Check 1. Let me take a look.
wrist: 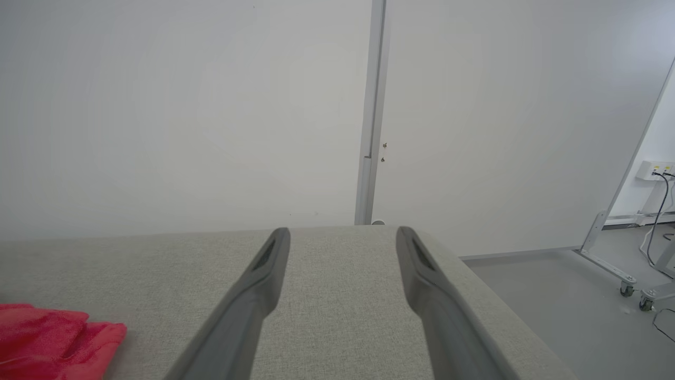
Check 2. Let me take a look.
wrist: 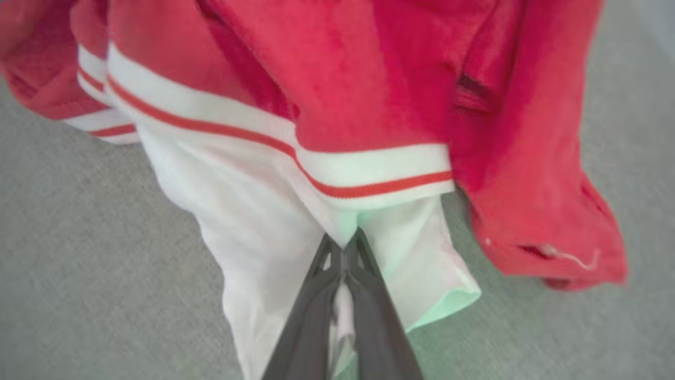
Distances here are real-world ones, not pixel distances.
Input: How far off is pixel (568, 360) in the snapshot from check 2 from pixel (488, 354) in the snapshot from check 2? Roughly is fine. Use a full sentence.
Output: As the crow flies, pixel (488, 354) in the snapshot from check 2 to pixel (568, 360) in the snapshot from check 2 is 5 centimeters.
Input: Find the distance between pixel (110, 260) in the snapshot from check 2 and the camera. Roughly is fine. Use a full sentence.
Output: The depth of pixel (110, 260) in the snapshot from check 2 is 12 centimeters.
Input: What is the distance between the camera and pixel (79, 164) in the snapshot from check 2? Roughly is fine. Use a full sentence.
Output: Pixel (79, 164) in the snapshot from check 2 appears at a camera distance of 12 centimeters.
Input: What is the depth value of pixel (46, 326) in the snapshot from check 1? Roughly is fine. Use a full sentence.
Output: The distance between the lens and pixel (46, 326) in the snapshot from check 1 is 21 centimeters.
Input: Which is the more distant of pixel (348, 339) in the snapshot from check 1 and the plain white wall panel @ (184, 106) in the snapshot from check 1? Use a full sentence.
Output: Ranking pixel (348, 339) in the snapshot from check 1 and the plain white wall panel @ (184, 106) in the snapshot from check 1 by depth, the farther comes out as the plain white wall panel @ (184, 106) in the snapshot from check 1.
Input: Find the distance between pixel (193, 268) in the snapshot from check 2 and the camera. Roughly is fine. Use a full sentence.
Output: The image puts pixel (193, 268) in the snapshot from check 2 at a depth of 12 centimeters.
